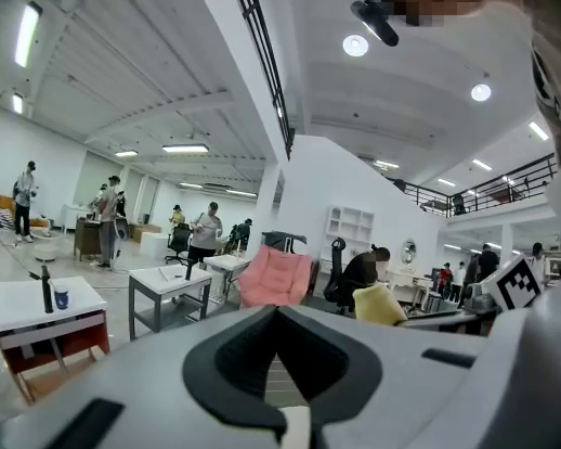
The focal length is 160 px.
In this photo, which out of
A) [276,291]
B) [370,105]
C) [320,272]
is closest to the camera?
[276,291]

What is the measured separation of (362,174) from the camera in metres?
3.625

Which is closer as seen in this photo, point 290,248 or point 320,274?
point 290,248

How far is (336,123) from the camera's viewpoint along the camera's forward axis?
6.136m

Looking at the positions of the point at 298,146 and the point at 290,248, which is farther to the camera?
the point at 298,146

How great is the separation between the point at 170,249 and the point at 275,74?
4.894 meters

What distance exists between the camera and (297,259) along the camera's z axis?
187.0cm

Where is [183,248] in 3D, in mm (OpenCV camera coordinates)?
(-2688, 677, 4072)

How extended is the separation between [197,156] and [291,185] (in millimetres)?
2665

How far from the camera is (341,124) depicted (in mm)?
6116

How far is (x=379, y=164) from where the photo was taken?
7.561 metres

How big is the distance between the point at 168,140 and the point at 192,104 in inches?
79.09

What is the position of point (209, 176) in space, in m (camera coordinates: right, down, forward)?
(-2.424, -1.666, 5.179)

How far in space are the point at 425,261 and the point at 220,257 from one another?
4.446m

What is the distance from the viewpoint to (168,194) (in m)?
5.172

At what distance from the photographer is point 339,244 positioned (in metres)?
2.103

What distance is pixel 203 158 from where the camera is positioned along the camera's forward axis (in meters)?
3.898

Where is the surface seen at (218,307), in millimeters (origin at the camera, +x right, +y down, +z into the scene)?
(-767, 1030, 1804)

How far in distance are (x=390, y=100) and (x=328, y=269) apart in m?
5.858

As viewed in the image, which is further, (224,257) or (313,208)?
(313,208)

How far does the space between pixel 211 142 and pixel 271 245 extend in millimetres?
2555

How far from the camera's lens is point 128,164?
4.162m

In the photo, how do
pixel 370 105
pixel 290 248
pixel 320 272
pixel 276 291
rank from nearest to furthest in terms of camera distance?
pixel 276 291 < pixel 290 248 < pixel 320 272 < pixel 370 105
